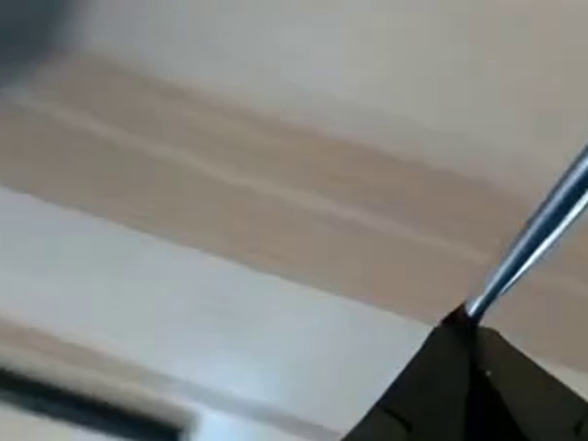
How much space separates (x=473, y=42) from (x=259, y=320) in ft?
0.258

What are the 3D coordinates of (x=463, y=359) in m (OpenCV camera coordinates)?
(0.024, 0.019, 0.086)

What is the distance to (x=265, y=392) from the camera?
160mm

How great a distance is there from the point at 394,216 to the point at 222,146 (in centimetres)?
3.8

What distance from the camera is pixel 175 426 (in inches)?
6.75

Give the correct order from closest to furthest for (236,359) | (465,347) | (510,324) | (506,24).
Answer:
(465,347)
(506,24)
(510,324)
(236,359)

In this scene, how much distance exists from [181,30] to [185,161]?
0.087 ft

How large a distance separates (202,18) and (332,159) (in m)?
0.036

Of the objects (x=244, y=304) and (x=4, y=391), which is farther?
(x=4, y=391)

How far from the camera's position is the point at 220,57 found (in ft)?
0.422

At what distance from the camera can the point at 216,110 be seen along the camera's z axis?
0.134 metres

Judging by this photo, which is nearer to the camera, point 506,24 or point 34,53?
point 506,24

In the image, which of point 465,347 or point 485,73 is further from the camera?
point 485,73

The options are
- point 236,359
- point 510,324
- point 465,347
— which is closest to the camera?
point 465,347

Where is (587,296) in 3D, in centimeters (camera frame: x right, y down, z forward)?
(6.3, 1.7, 13.0)

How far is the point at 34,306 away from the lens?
0.165m

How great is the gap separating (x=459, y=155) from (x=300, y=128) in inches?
1.28

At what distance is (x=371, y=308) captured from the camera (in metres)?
0.144

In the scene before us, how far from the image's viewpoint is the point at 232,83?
13.0 cm

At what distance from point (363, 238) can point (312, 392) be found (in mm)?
45

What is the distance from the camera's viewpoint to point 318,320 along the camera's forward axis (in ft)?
0.486

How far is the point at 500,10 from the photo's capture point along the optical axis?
0.112 meters

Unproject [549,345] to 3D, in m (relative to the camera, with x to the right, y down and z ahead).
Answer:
(0.058, 0.029, 0.137)
